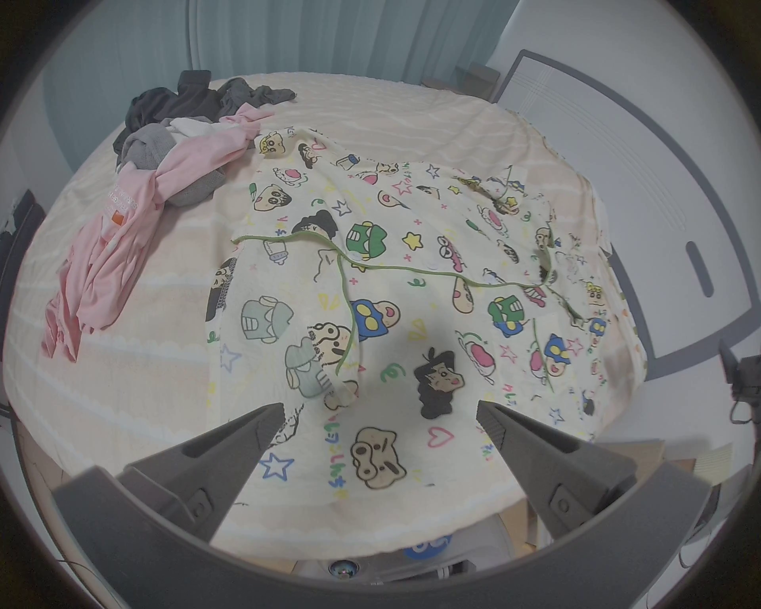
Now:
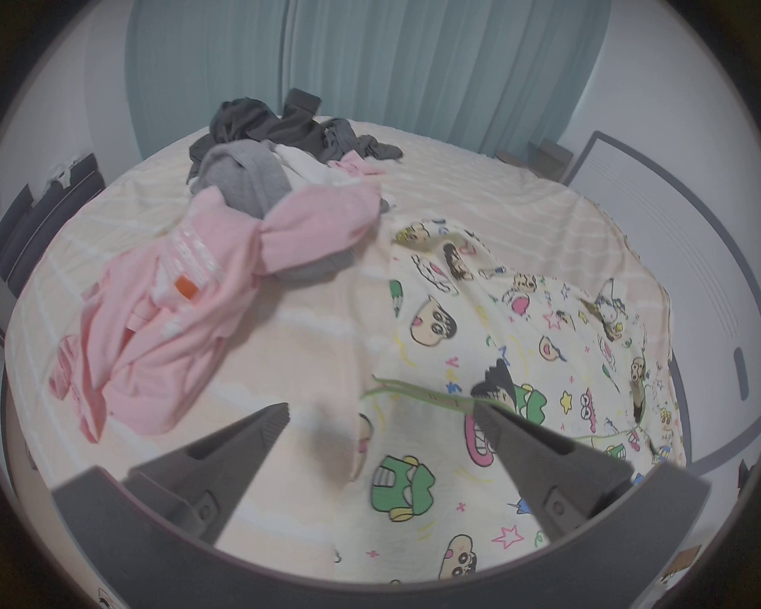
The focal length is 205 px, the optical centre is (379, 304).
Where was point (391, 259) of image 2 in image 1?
[256, 172]
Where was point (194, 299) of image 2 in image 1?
[122, 223]
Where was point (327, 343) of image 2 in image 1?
[203, 232]
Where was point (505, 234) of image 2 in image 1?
[383, 138]
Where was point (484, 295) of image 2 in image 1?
[325, 176]
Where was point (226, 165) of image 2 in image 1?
[136, 146]
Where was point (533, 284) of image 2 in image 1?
[395, 170]
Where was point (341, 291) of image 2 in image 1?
[216, 201]
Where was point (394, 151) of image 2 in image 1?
[287, 94]
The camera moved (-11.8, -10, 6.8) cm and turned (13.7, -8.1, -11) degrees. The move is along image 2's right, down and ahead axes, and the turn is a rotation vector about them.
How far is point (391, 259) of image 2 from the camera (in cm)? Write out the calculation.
Match in image 1: (256, 172)
Lens distortion: too large to triangulate
Depth by eye ≈ 22.5 cm
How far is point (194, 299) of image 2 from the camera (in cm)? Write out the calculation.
Match in image 1: (122, 223)
Lens distortion: too large to triangulate
Depth by eye ≈ 10.6 cm
